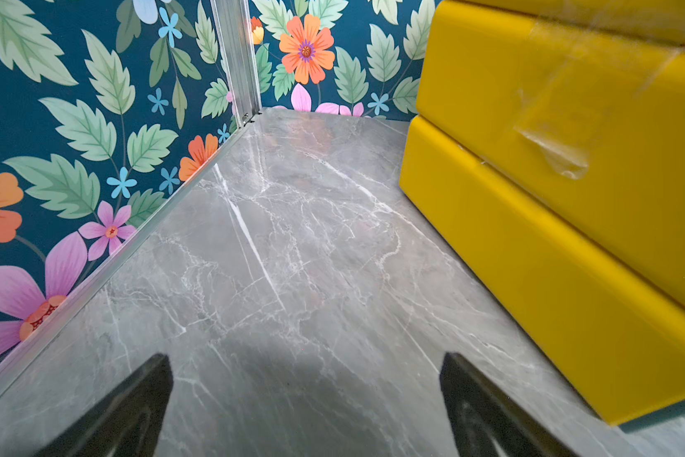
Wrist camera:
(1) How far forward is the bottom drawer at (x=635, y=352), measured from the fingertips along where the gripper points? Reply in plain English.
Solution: Measured along the approach axis, the fingertips are short of the bottom drawer at (x=635, y=352) by 0.023 meters.
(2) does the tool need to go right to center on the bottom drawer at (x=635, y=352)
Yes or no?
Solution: Yes.
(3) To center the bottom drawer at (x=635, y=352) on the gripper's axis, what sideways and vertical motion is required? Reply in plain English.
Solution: To line the gripper up with the bottom drawer at (x=635, y=352) in its own frame, it should move 0.147 meters to the right and 0.022 meters down.
